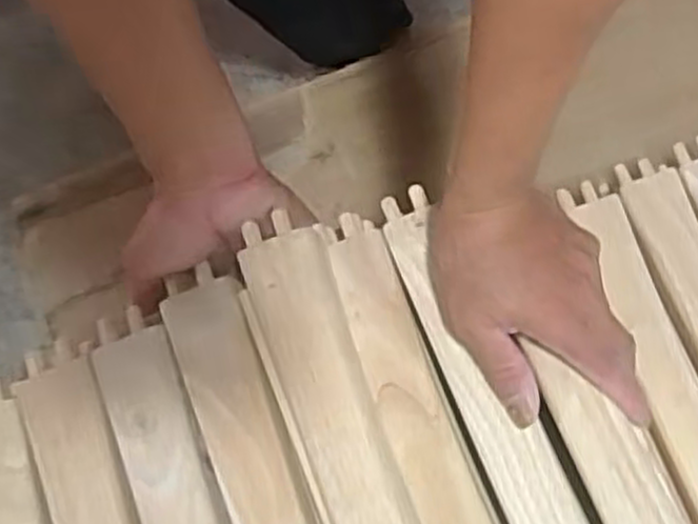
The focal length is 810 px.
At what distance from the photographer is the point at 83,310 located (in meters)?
0.87

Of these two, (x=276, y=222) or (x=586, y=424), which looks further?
(x=276, y=222)

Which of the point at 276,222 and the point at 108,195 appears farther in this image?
the point at 108,195

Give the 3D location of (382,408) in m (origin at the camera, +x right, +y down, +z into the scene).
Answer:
(0.022, 0.089, 0.494)

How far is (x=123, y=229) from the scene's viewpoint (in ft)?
2.95

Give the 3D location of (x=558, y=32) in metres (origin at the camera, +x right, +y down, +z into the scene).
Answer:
(0.095, -0.104, 0.363)

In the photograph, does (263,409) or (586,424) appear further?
(263,409)

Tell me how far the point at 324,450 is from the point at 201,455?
0.09 m

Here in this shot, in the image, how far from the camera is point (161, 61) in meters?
0.47

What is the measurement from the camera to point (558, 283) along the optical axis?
0.47 metres

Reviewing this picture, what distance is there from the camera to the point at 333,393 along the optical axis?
0.48 metres

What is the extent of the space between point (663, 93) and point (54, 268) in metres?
0.64

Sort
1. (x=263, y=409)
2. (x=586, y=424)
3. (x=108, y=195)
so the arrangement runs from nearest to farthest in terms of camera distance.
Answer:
1. (x=586, y=424)
2. (x=263, y=409)
3. (x=108, y=195)

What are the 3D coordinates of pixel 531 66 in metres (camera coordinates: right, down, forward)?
(0.088, -0.093, 0.385)

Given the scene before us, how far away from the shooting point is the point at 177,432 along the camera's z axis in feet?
1.75

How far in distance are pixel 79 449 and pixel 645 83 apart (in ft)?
2.04

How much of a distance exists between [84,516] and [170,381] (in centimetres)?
9.1

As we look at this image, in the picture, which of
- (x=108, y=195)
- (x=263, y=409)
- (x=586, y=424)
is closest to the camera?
(x=586, y=424)

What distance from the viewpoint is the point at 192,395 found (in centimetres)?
53.4

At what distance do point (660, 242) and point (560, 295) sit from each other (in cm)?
15.7

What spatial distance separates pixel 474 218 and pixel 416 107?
0.42 metres

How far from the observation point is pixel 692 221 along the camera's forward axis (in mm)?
571

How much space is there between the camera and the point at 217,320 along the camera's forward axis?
1.802ft
